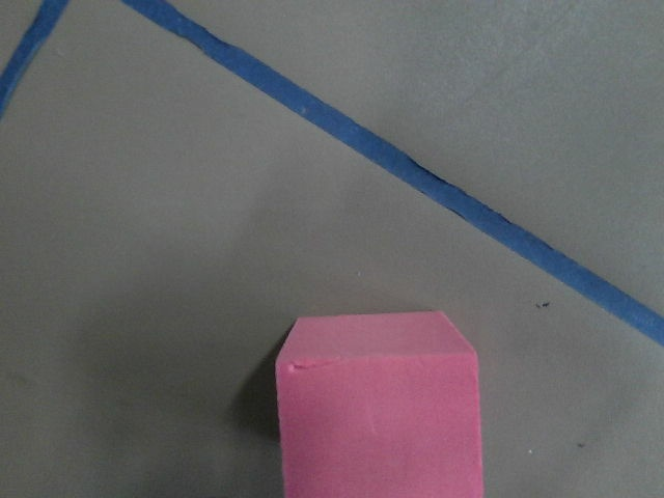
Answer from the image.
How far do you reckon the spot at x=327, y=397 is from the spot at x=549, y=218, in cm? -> 12.1
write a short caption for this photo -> a pink block sits on a grey floor near strips of blue tape.
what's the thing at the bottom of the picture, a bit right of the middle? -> a pink block
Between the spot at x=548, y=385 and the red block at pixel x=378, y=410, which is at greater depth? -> spot at x=548, y=385
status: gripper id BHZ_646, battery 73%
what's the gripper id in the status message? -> BHZ_646
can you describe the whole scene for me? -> it's a view from above of a plain grey surface with a few dark specks on it. a pink block stands at the bottom edge, partly cut off by the frame. blue tape runs diagonally across the upper part, with another bit of tape in the top left corner.
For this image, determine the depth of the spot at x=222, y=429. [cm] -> 21.3
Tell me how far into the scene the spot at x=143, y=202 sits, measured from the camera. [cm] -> 20.5
